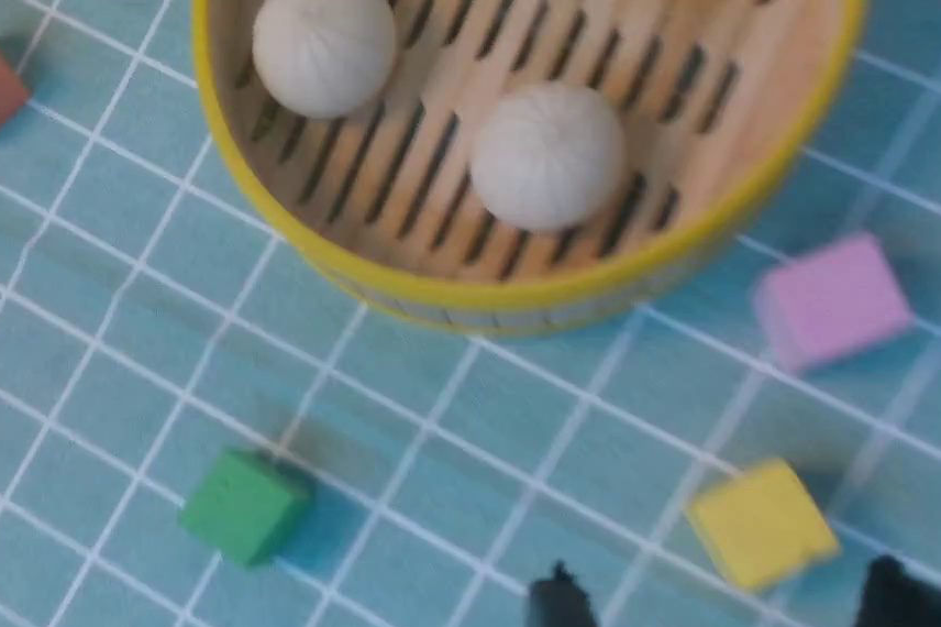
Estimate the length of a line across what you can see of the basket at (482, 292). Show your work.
Actual span ≈ 18.1 cm
Edges: (228, 167), (789, 167)
Span in the image = 789 - 228 = 561 px
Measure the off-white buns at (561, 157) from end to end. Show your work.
Actual span ≈ 5.1 cm
Edges: (469, 157), (626, 157)
Span in the image = 626 - 469 = 157 px
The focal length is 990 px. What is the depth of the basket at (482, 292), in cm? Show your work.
Distance from the camera = focal length * actual span / span in the image = 990 * 18.1 / 561 = 31.9 cm
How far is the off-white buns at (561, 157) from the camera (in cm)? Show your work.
Distance from the camera = focal length * actual span / span in the image = 990 * 5.1 / 157 = 32.2 cm
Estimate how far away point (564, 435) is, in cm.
38.2
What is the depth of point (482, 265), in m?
0.358
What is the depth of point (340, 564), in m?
0.403
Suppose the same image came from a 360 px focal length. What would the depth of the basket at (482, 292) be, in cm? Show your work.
Distance from the camera = focal length * actual span / span in the image = 360 * 18.1 / 561 = 11.6 cm
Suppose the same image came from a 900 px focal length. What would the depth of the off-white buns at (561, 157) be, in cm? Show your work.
Distance from the camera = focal length * actual span / span in the image = 900 * 5.1 / 157 = 29.2 cm
